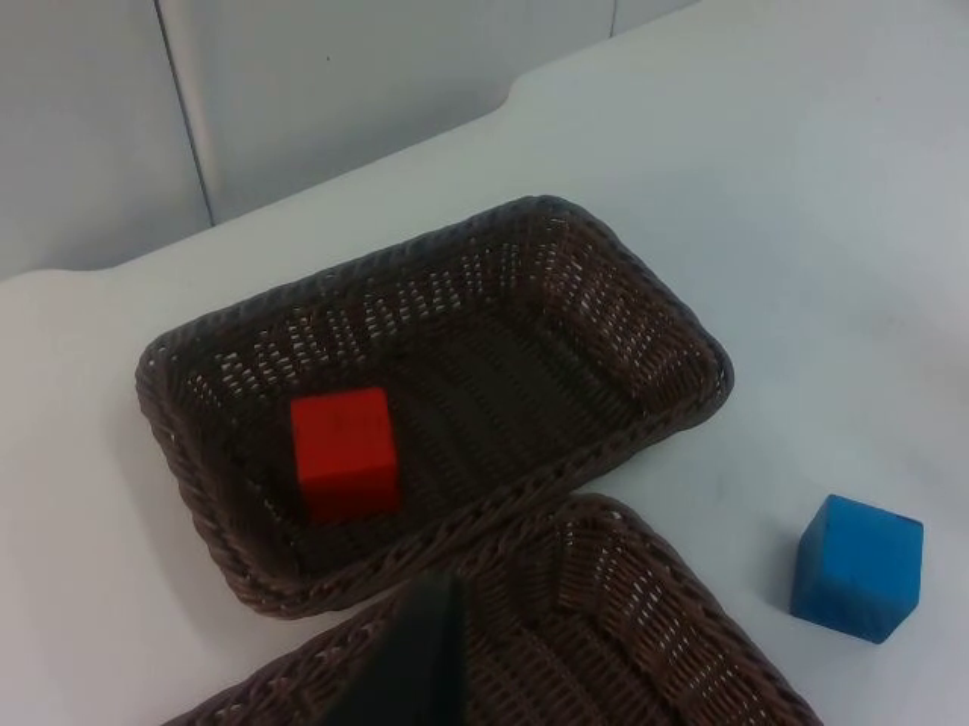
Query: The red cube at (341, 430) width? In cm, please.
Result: About 4.9 centimetres, judging by the image.
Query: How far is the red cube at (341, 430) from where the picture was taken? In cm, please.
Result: Somewhere near 47.6 centimetres.
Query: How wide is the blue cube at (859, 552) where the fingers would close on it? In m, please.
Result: About 0.064 metres.
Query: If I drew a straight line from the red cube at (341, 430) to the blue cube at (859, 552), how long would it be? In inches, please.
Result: Roughly 10.5 inches.
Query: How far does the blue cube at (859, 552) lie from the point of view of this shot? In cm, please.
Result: About 46.6 centimetres.
